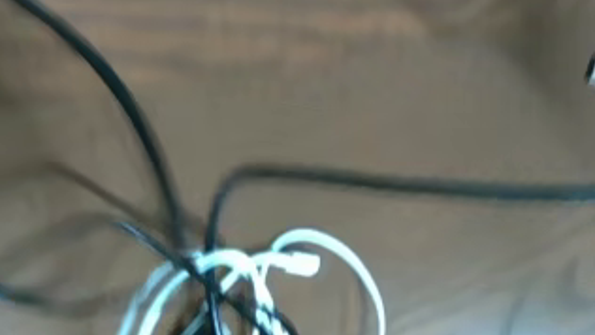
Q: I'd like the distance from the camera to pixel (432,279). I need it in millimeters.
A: 376 mm
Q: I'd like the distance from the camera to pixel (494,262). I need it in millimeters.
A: 421 mm
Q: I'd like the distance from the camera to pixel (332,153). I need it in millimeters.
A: 339 mm
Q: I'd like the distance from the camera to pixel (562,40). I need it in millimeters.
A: 531 mm
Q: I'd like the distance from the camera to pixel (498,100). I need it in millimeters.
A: 454 mm
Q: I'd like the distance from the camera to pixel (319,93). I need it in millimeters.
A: 340 mm
